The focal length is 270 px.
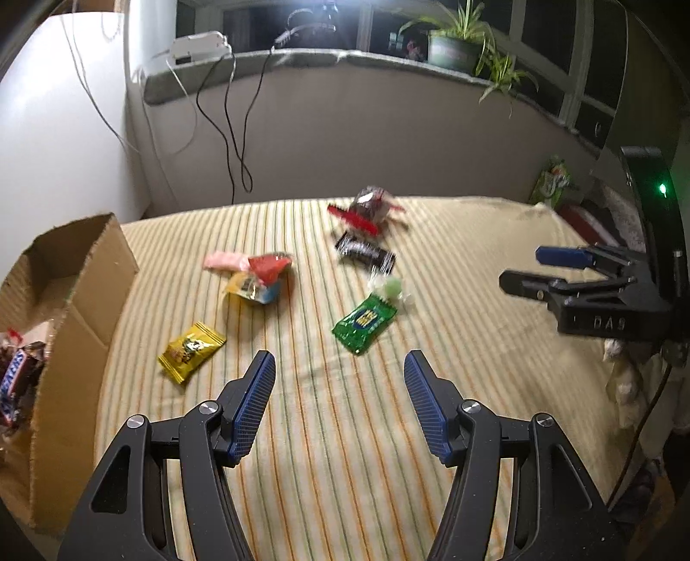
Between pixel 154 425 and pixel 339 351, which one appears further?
pixel 339 351

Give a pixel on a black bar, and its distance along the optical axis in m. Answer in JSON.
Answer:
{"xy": [365, 255], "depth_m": 0.223}

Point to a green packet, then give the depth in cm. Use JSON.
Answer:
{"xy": [365, 322], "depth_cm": 18.1}

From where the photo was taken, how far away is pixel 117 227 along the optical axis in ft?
0.536

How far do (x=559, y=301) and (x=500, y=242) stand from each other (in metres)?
0.185

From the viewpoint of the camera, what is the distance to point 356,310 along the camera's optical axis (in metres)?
0.189

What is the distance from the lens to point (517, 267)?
243mm

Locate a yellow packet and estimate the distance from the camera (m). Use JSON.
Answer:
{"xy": [191, 352], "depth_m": 0.148}

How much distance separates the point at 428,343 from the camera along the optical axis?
17.9 cm

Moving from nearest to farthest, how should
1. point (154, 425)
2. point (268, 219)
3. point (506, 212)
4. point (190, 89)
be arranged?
1. point (154, 425)
2. point (268, 219)
3. point (506, 212)
4. point (190, 89)

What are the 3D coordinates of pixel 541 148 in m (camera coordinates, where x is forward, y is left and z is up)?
(0.582, -0.648, 0.444)

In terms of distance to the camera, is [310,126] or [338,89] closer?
[338,89]

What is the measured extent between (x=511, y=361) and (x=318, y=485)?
16.1cm

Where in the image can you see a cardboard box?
(82, 298)

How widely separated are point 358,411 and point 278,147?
0.545m

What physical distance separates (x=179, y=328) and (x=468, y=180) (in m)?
0.759

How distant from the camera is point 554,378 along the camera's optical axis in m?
0.153

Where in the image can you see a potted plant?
[457, 48]

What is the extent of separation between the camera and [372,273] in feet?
0.717

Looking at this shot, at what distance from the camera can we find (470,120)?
0.516 metres

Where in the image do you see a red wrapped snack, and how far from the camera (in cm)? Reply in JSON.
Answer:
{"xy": [367, 212], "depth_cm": 23.8}

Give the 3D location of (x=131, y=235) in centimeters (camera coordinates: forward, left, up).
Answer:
(23.5, 24.2, 6.0)

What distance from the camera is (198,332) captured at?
0.165 metres
